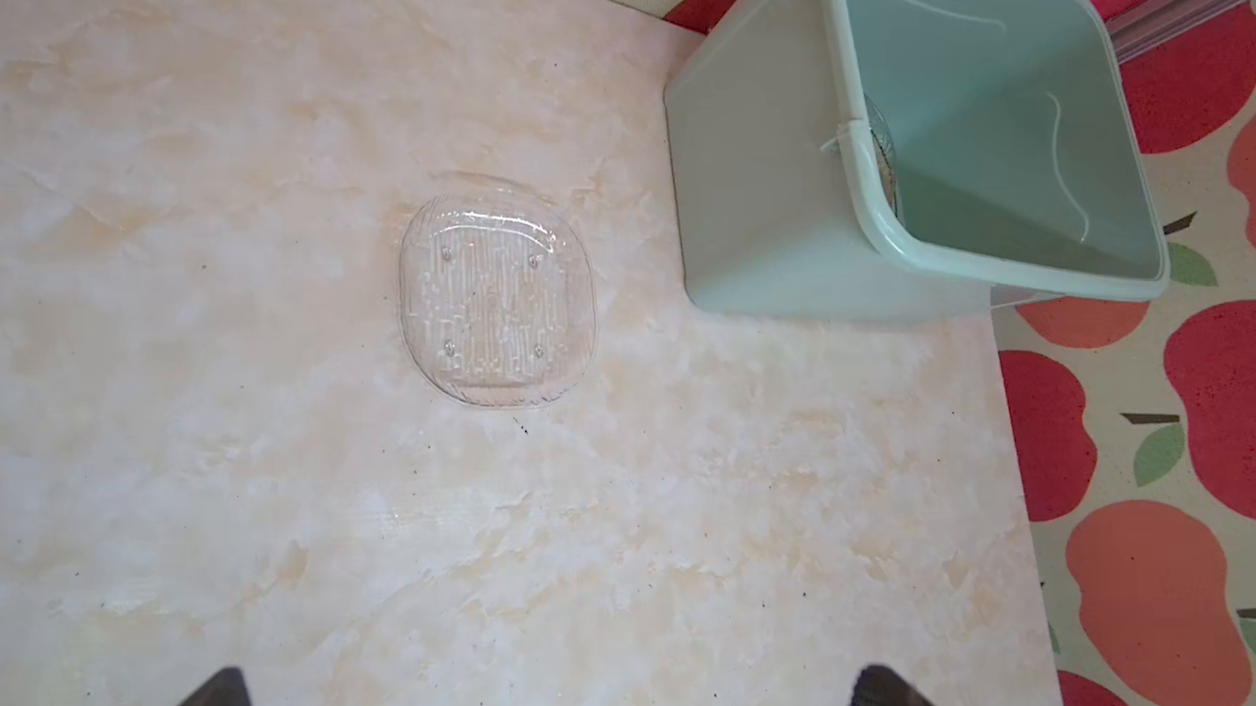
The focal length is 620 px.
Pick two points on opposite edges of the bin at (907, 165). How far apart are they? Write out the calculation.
Physical size ≈ 38.4 cm
Opposite edges: (667, 111), (1116, 71)
Apparent size = sqrt((1116 - 667)^2 + (111 - 71)^2) = 451 px
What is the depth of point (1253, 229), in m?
0.567
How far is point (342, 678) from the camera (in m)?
0.346
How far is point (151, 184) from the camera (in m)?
0.356
